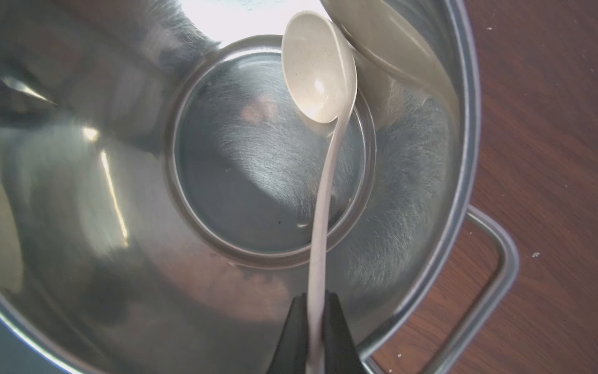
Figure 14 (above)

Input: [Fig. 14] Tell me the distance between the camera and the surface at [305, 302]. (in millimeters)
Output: 84
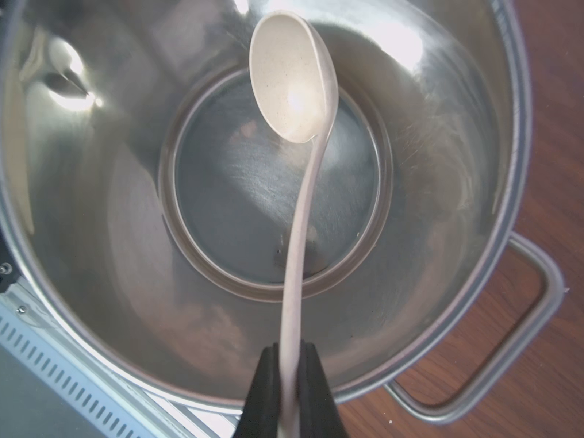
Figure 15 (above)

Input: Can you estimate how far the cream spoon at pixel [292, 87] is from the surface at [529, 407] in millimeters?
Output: 406
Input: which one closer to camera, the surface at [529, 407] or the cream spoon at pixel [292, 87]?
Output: cream spoon at pixel [292, 87]
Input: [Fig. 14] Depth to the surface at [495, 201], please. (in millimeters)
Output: 266
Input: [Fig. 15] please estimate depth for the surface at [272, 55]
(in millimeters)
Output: 160
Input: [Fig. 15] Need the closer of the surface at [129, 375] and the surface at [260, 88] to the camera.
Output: surface at [129, 375]
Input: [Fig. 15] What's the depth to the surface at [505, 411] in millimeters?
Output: 291
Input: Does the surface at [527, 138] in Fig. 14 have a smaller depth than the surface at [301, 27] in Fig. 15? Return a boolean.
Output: False
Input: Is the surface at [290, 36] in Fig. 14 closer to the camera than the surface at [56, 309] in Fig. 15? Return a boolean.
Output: False
